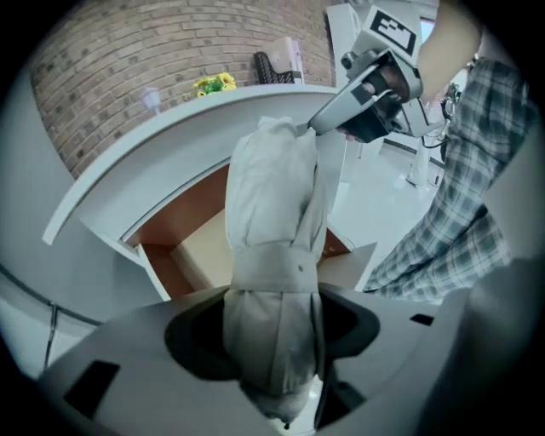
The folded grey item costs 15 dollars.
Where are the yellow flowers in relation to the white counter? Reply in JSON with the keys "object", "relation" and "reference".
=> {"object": "yellow flowers", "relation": "on", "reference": "white counter"}
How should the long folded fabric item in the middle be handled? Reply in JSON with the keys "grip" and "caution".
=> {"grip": "hold it firmly around the middle, near the band", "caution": "avoid snagging the fabric or letting the folds come loose"}
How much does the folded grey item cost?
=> 15 dollars
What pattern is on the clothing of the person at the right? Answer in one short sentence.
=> The clothing has a plaid pattern of crossing dark and light lines.
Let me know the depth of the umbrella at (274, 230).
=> about 91 mm
